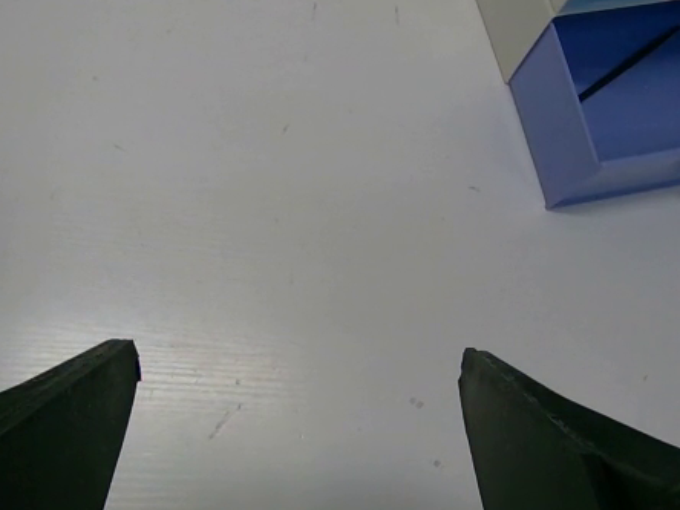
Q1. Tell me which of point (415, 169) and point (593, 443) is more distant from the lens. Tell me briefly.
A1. Point (415, 169) is further away.

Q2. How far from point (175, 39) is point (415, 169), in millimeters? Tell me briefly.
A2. 199 mm or so.

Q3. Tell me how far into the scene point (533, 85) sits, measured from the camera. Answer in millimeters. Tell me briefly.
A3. 434 mm, roughly.

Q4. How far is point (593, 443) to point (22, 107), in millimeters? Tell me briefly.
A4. Looks like 437 mm.

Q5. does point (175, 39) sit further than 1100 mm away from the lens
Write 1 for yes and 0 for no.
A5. 0

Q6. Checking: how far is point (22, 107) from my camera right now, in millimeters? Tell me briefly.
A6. I'd say 414 mm.

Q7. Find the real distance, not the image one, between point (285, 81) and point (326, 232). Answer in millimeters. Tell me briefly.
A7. About 118 mm apart.

